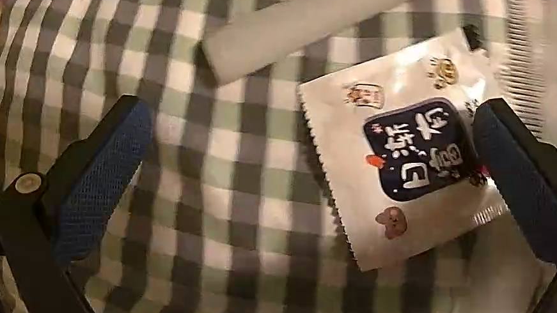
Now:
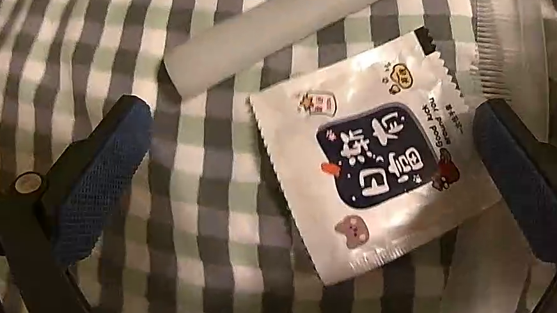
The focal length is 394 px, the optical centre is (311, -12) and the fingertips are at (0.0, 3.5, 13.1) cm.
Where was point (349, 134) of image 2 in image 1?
[395, 127]
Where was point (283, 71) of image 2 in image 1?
[320, 61]
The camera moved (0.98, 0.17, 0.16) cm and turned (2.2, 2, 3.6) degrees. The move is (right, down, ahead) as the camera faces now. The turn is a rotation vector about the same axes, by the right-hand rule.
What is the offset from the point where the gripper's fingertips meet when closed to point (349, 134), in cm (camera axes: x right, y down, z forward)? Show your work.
In image 1: (395, 127)
Lens distortion: too large to triangulate
Depth ≈ 11.0 cm
Right of the camera ≈ 1.1 cm
Down from the camera ≈ 4.3 cm
From the fingertips = (right, down, depth) - fingertips = (1.1, 4.3, 11.0) - (0.0, 3.5, 13.1) = (1.1, 0.8, -2.1) cm
Would the fingertips close on that exact spot? yes
